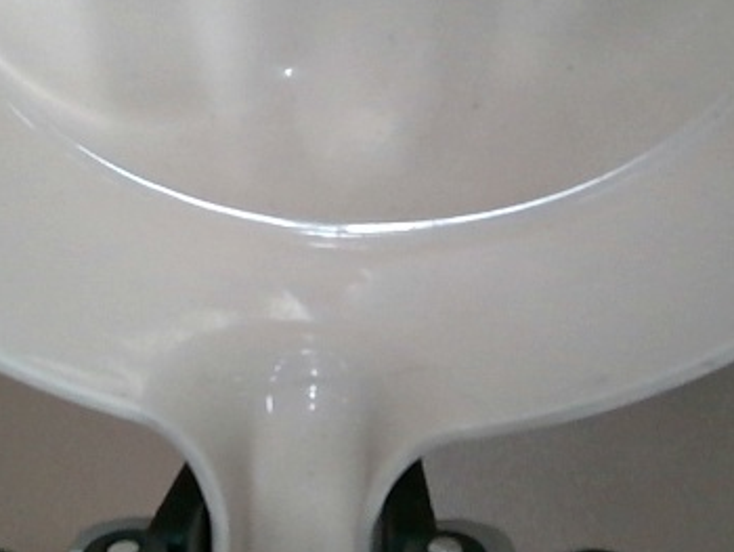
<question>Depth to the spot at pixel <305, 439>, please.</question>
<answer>Estimated at 5.4 inches.</answer>
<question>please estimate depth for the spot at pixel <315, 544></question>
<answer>Its depth is about 5.2 inches.</answer>
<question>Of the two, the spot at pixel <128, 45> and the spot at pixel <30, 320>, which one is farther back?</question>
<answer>The spot at pixel <128, 45>, by depth.</answer>
